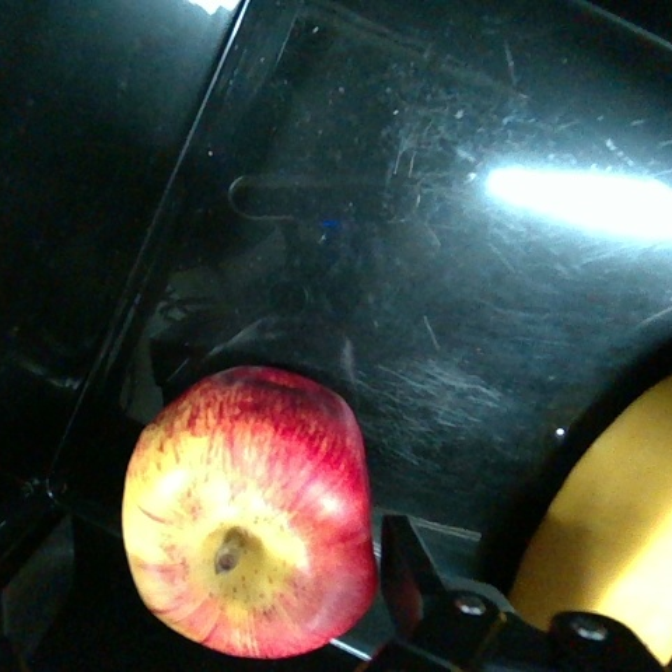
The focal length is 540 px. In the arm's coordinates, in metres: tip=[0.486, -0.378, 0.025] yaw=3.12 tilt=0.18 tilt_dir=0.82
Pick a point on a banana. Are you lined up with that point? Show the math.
Banana: at (627, 548)
Where the gripper would land: (226, 547)
Gap right in the picture ≈ 0.110 m
Gap up in the picture ≈ 0.009 m
Picture right, in the arm's axes = (cos(yaw), sin(yaw)) = (cos(3.12), sin(3.12)) = (-1.000, 0.022)
Picture up, in the arm's axes = (-sin(yaw), cos(yaw)) = (-0.022, -1.000)
Move = gap right × picture right + gap up × picture up = 0.110 × (-1.000, 0.022) + 0.009 × (-0.022, -1.000) = (-0.110, -0.007) m
New position = tip + move = (0.486, -0.378) + (-0.110, -0.007) = (0.376, -0.385) m
Distance to move = √((-0.110)² + (-0.007)²) = 0.110 m
Lined up (within 0.02 m)? 0.110 ≥ 0.02, so no
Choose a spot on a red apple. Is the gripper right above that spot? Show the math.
Red apple: at (249, 532)
Where the gripper would land: (226, 547)
Gap right in the picture ≈ 0.012 m
Gap up in the picture ≈ 0.026 m
Picture right, in the arm's axes = (cos(yaw), sin(yaw)) = (cos(3.12), sin(3.12)) = (-1.000, 0.022)
Picture up, in the arm's axes = (-sin(yaw), cos(yaw)) = (-0.022, -1.000)
Move = gap right × picture right + gap up × picture up = 0.012 × (-1.000, 0.022) + 0.026 × (-0.022, -1.000) = (-0.013, -0.026) m
New position = tip + move = (0.486, -0.378) + (-0.013, -0.026) = (0.473, -0.404) m
Distance to move = √((-0.013)² + (-0.026)²) = 0.029 m
Lined up (within 0.02 m)? 0.029 ≥ 0.02, so no
